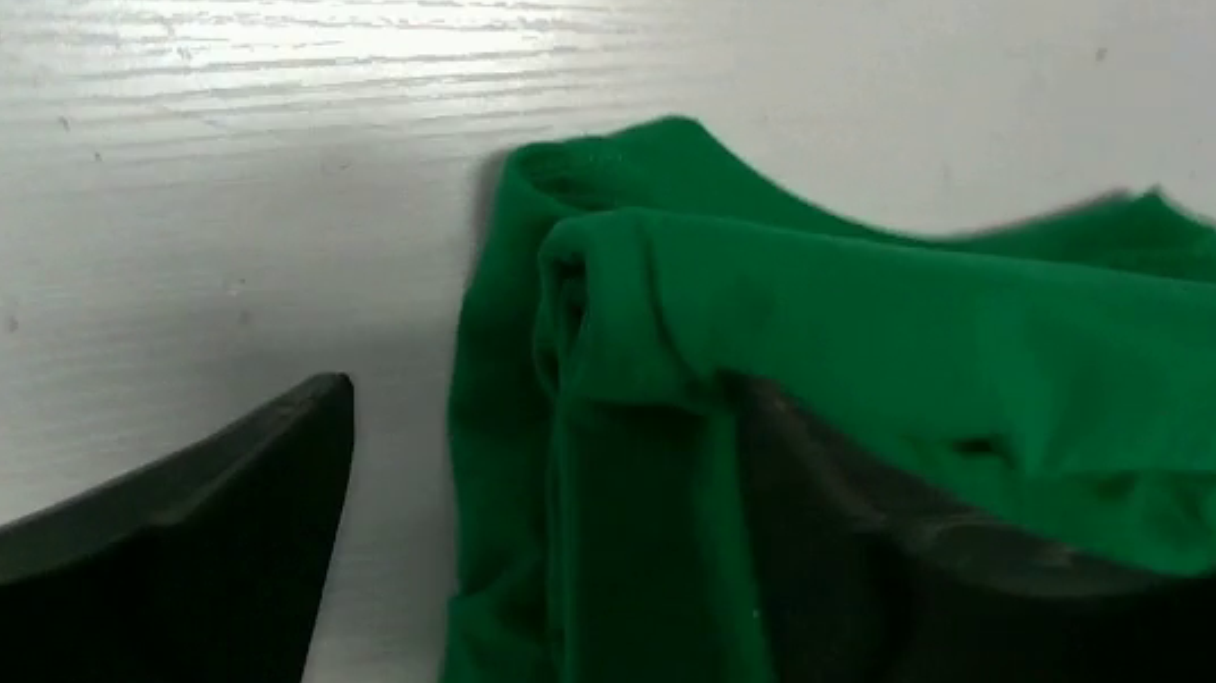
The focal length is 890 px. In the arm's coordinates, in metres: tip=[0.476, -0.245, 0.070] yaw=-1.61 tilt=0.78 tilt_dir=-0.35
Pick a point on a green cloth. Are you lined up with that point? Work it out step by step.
Green cloth: at (1117, 355)
Spot straight below the gripper: (493, 349)
Offset right in the image ≈ 0.126 m
Offset up in the image ≈ 0.000 m
Image right, in the arm's axes = (cos(yaw), sin(yaw)) = (cos(-1.61), sin(-1.61)) = (-0.039, -0.999)
Image up, in the arm's axes = (-sin(yaw), cos(yaw)) = (0.999, -0.039)
Move = offset right · image right + offset up · image up = 0.126 · (-0.039, -0.999) + 0.000 · (0.999, -0.039) = (-0.005, -0.126) m
New position = tip + move = (0.476, -0.245) + (-0.005, -0.126) = (0.471, -0.371) m
Length of the move = √((-0.005)² + (-0.126)²) = 0.126 m
Lined up (within 0.02 m)? 0.126 ≥ 0.02, so no
